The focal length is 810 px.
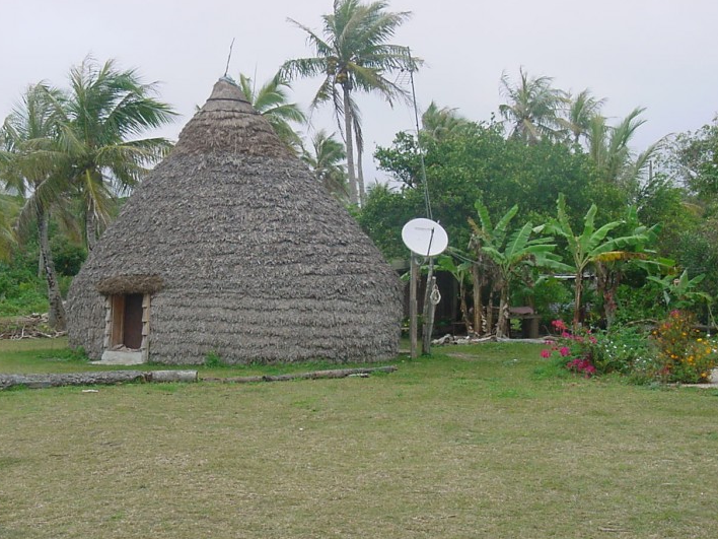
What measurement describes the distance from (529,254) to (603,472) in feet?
41.0

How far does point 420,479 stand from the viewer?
5728mm

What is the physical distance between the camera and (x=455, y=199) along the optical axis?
65.0 feet

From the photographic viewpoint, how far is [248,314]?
13.6 metres

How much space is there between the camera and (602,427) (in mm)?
7704

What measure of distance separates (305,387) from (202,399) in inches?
65.3

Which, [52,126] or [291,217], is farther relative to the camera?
[52,126]

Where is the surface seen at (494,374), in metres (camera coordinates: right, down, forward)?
(2.11, 1.63, 12.70)

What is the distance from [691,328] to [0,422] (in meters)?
8.81

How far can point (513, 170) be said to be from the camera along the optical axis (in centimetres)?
2066

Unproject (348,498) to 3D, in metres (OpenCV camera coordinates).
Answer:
(-0.07, 1.48, 5.25)

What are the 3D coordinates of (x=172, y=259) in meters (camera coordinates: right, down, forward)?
(-3.23, -0.18, 14.08)

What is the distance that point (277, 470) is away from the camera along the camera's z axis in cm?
601

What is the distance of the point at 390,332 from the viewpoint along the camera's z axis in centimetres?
1470

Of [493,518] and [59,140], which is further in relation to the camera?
[59,140]

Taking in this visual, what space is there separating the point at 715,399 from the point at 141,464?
6552 mm

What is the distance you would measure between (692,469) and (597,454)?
77 centimetres

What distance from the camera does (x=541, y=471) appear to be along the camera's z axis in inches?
235

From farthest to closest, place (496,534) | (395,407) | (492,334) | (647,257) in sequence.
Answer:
1. (492,334)
2. (647,257)
3. (395,407)
4. (496,534)

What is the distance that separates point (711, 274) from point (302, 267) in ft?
39.1

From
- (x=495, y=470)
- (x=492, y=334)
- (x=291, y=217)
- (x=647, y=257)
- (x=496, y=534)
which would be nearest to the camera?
(x=496, y=534)

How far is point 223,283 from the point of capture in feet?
44.8
